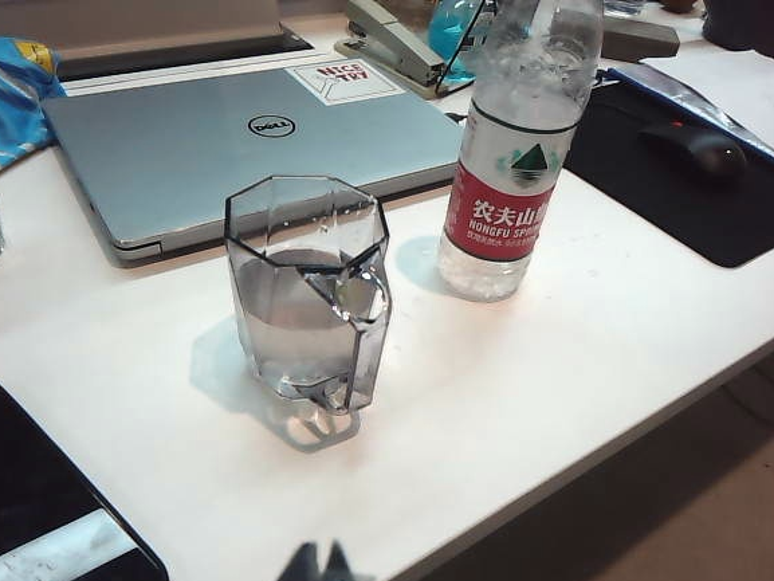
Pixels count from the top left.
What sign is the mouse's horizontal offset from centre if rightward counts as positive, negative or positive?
positive
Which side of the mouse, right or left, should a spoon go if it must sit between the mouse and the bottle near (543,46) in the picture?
left
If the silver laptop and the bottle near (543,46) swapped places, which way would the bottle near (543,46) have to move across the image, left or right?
left
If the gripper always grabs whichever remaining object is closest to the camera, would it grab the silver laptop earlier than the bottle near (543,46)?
no
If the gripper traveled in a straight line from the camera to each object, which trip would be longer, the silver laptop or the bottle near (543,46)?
the silver laptop
